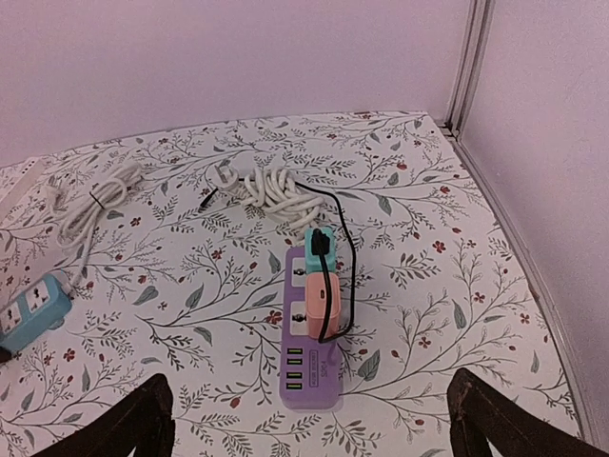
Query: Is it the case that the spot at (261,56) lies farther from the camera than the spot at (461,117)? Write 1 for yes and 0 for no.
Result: 0
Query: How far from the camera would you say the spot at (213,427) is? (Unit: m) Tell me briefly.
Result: In this image, the depth of the spot at (213,427) is roughly 0.243 m.
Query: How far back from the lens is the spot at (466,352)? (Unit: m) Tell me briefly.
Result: The distance from the camera to the spot at (466,352) is 0.280 m.
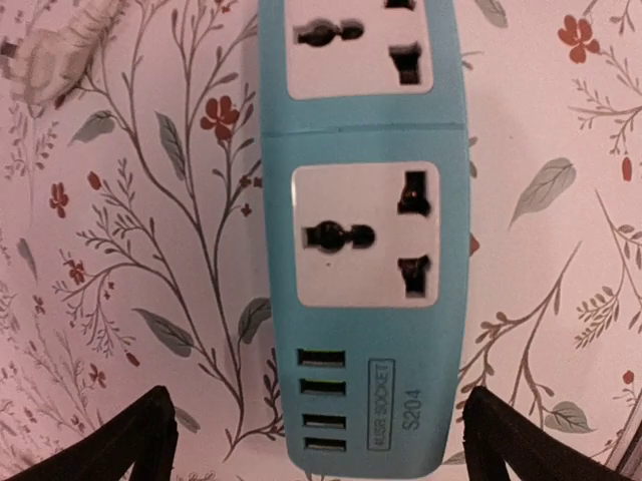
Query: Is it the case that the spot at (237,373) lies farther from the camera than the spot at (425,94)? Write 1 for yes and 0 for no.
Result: 1
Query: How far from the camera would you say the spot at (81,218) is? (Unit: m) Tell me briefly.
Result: In this image, the depth of the spot at (81,218) is roughly 0.131 m.
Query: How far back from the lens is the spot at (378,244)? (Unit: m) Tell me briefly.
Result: The distance from the camera to the spot at (378,244) is 0.078 m.
